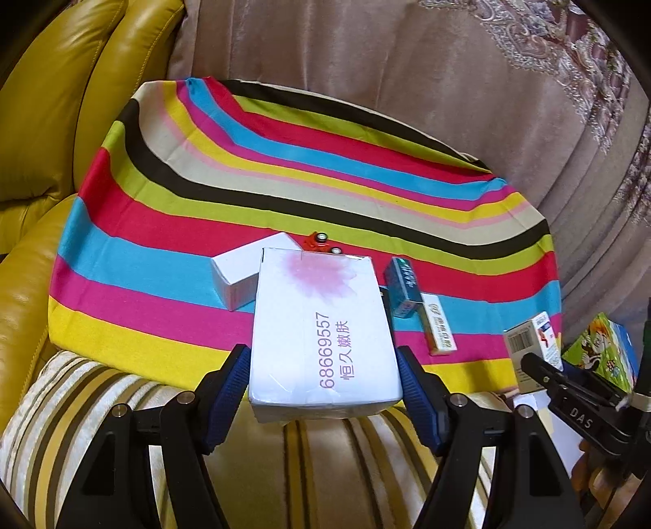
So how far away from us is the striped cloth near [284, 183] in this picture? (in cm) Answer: Roughly 41.1 cm.
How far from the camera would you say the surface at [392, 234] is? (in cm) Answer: The depth is 39.8 cm.
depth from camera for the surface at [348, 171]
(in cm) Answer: I'd say 52.2 cm.
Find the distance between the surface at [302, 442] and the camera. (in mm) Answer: 133 mm.
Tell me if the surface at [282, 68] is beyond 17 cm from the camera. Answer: Yes
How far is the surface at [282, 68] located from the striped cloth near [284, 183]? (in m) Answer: That's roughly 0.323 m.
